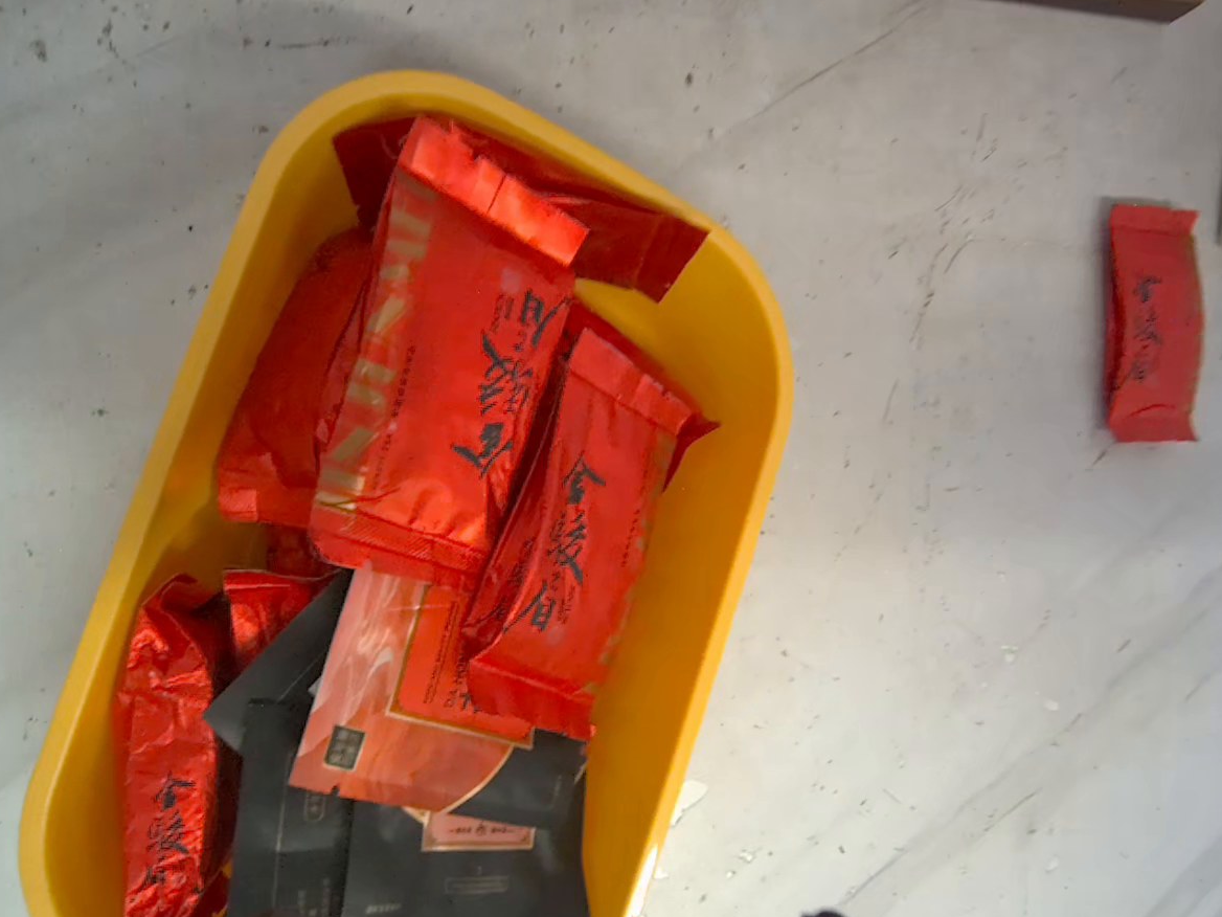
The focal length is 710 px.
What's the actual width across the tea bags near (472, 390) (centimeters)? roughly 5.3 centimeters
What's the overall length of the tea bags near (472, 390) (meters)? roughly 0.105 meters
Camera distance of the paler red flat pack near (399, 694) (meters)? roughly 0.189 meters
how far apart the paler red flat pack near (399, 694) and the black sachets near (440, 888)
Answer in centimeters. roughly 5.3 centimeters
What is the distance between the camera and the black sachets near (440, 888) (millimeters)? roughly 196 millimeters
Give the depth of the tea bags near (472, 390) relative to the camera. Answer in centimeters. roughly 18.7 centimeters
